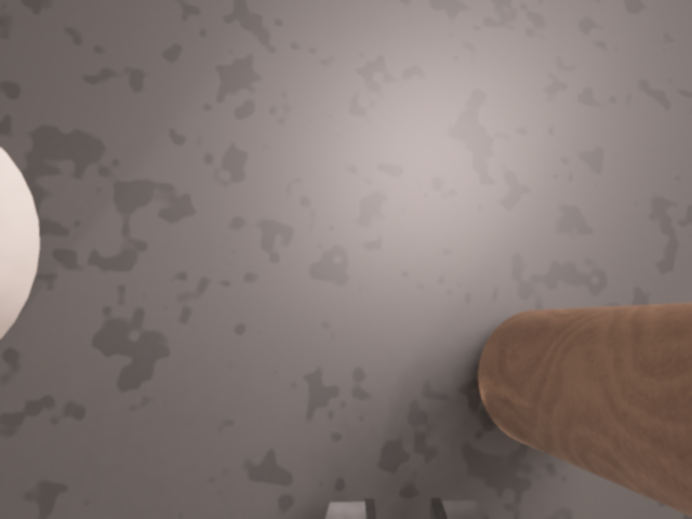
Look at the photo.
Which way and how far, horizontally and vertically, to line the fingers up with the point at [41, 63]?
Left 6.4 cm / up 7.6 cm
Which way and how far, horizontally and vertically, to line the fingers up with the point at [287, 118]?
Left 2.1 cm / up 6.7 cm
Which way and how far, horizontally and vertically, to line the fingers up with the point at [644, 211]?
Right 5.6 cm / up 4.8 cm
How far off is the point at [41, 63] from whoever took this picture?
Approx. 9.7 cm
